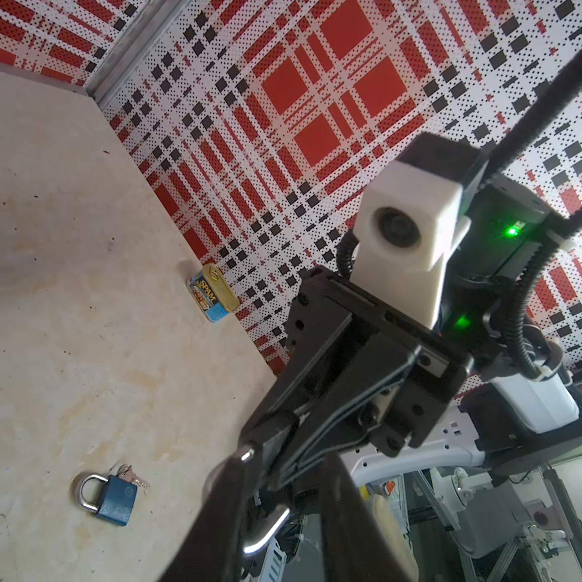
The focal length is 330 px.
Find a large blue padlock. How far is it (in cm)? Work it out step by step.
Pixel: (112, 508)
Endpoints: (75, 486), (133, 505)
Size in the image = √((133 − 75)² + (505 − 486)²) = 61 px
Real size ≈ 6.2 cm
Distance from the camera = focal length × real size / size in the image = 330 × 6.2 / 61 = 33.5 cm
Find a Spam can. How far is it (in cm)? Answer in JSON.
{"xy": [209, 289], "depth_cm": 62.6}
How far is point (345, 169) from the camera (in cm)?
65.6
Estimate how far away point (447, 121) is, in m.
0.591
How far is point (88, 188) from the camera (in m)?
0.543
